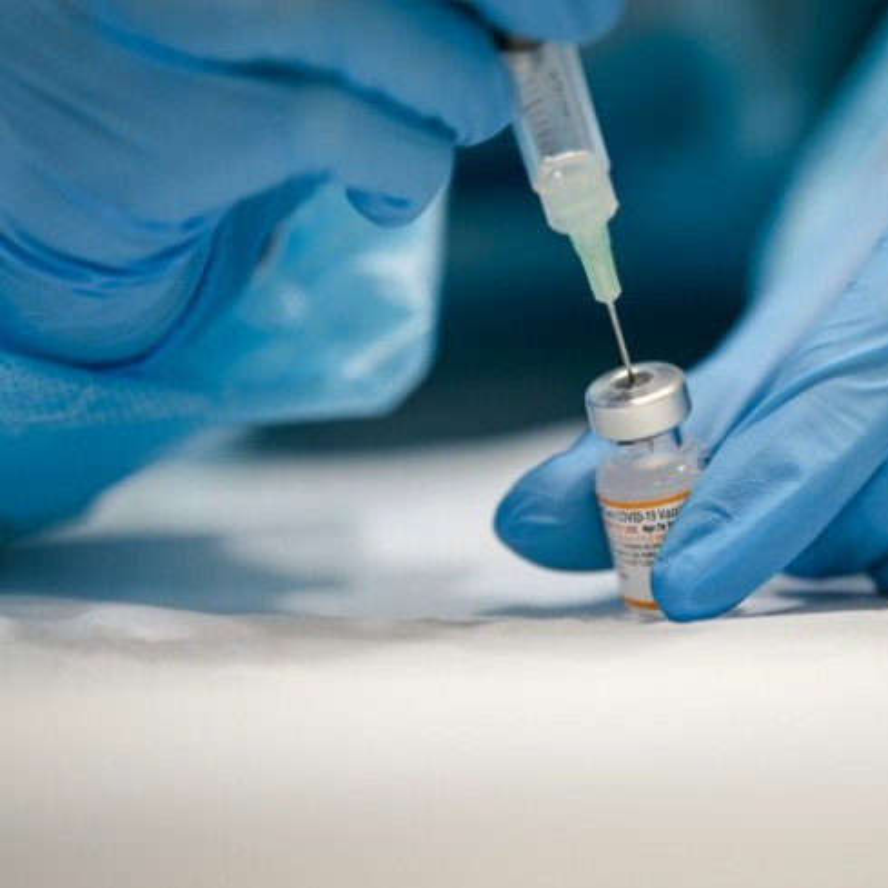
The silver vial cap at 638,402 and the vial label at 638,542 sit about 2.1 cm from each other.
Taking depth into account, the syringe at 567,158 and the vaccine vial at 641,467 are 4.4 cm apart.
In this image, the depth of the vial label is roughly 27.5 cm.
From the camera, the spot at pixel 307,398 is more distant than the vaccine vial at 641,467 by 7.9 cm.
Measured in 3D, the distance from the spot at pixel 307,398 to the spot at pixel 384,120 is 9.9 cm.
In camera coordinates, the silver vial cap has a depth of 26.7 cm.
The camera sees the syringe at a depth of 27.2 cm.
